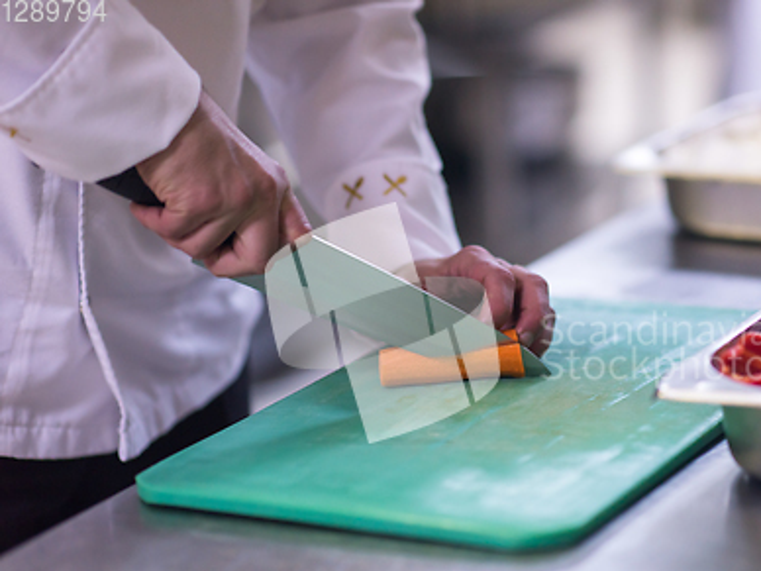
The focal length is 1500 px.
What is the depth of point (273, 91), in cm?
129.2
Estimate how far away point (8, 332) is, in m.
1.043
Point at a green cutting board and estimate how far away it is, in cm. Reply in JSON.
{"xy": [479, 448], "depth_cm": 90.8}
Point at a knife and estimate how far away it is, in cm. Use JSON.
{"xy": [357, 295], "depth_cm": 97.3}
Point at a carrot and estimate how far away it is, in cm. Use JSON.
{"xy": [450, 365], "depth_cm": 101.5}
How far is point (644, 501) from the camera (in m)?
0.862
